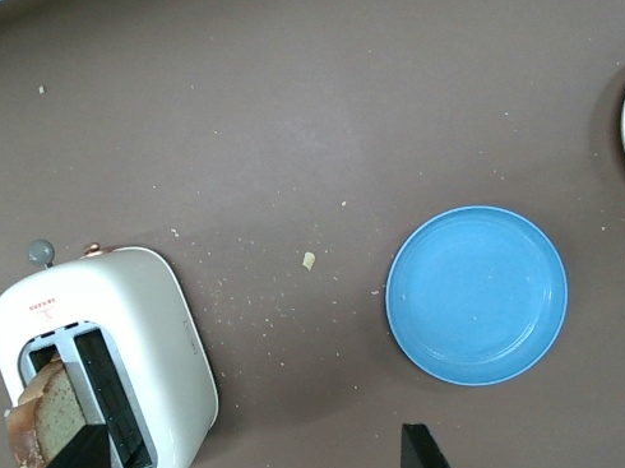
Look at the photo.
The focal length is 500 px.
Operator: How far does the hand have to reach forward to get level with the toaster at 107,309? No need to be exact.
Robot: approximately 0.25 m
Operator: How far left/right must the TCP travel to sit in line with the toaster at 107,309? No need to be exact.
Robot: left by 0.14 m
